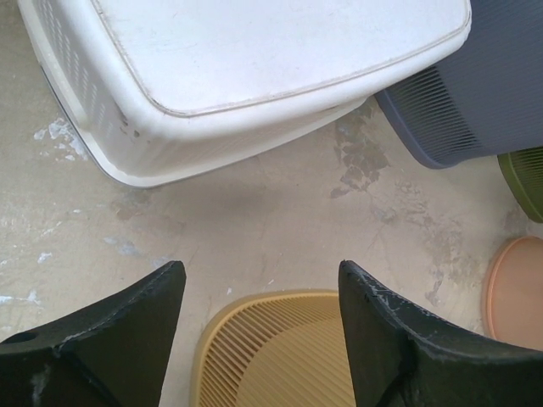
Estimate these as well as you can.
Right or left: which way to slide the gripper toward the grey ribbed plastic bin at pixel (532, 88)?
A) right B) left
A)
